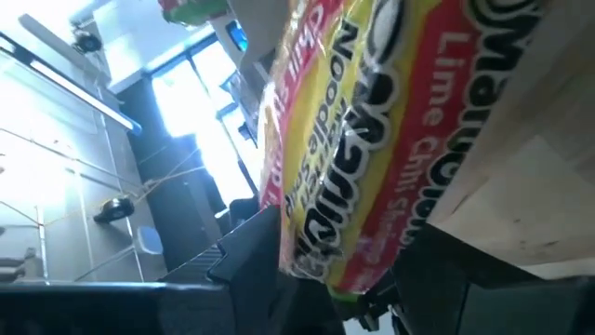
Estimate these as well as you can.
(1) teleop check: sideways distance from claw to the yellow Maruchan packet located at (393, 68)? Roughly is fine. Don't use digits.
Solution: Six millimetres right.
